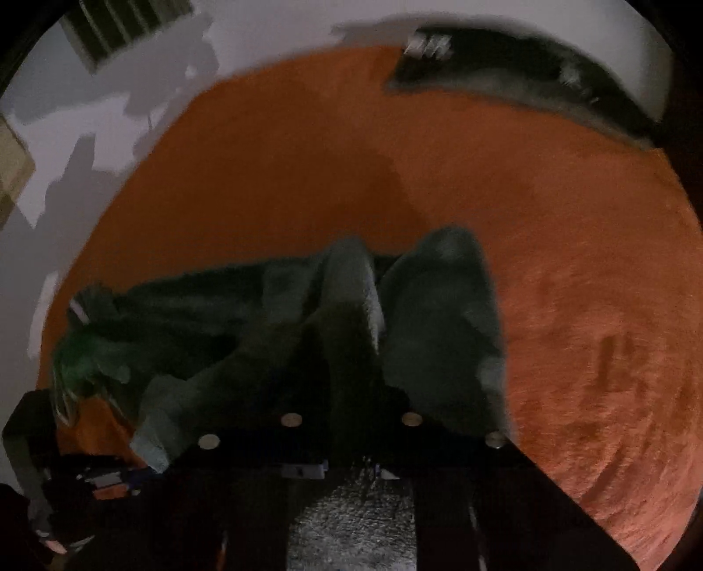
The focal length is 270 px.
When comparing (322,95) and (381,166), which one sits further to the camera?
(322,95)

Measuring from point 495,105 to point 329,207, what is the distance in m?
0.311

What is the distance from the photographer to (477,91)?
30.4 cm

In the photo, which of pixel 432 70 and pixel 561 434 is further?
pixel 432 70

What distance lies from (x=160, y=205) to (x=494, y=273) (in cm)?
53.0

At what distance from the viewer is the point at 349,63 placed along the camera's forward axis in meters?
0.460

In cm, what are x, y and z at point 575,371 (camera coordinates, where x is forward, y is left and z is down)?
(14.9, -17.5, 5.9)

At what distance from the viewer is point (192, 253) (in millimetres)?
299

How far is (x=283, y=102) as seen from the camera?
16.91 inches

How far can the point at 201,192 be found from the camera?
0.360m

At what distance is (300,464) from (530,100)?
1.662 ft

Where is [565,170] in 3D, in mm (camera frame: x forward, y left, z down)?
(216, -255, -148)

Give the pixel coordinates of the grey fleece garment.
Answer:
(440, 334)

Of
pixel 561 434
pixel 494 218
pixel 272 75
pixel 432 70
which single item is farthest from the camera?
pixel 272 75

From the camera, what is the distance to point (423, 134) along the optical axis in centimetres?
28.6

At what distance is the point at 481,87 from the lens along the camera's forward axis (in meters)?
0.298

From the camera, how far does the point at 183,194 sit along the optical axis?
0.379 metres

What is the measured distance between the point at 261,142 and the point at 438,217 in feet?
1.057
